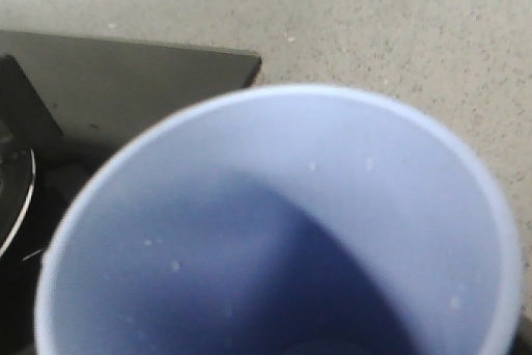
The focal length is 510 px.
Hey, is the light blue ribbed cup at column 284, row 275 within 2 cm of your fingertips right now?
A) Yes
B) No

B)

